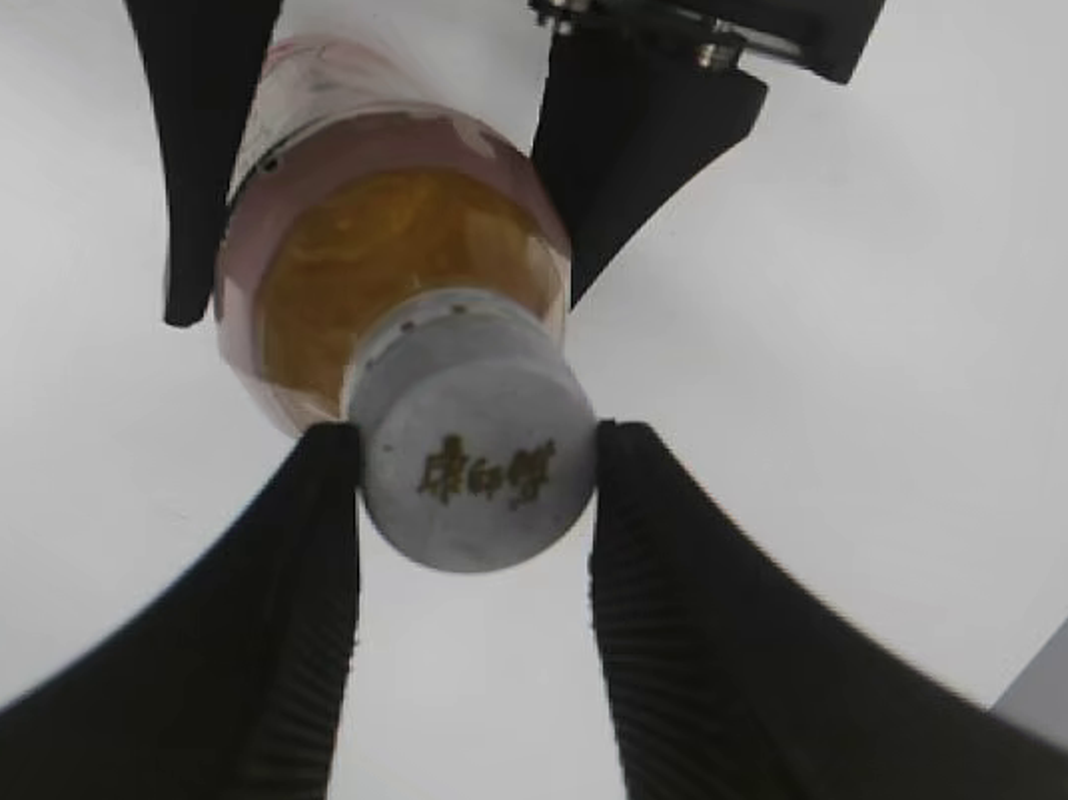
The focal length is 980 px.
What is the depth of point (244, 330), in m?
0.147
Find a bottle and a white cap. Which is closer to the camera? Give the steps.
Bottle: at (394, 264), depth ≈ 13.6 cm
White cap: at (470, 407), depth ≈ 10.7 cm
Comparison: 10.7 < 13.6
Closer to the camera: white cap
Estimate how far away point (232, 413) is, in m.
0.339
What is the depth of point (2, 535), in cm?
33.3
